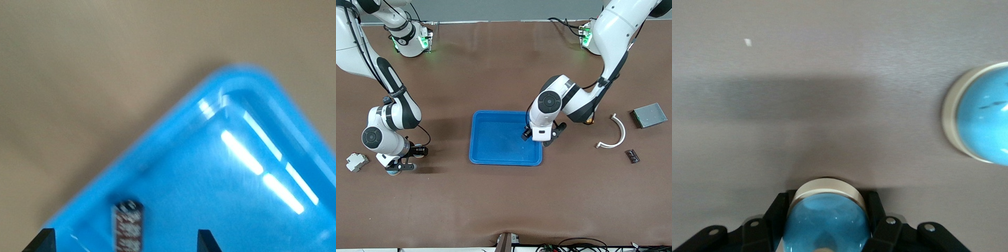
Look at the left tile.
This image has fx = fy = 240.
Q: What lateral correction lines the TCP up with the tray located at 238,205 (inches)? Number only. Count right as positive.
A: 4.1
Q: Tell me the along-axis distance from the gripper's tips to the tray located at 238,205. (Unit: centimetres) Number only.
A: 6.9
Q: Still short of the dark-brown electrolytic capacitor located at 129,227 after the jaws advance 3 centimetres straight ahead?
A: Yes.
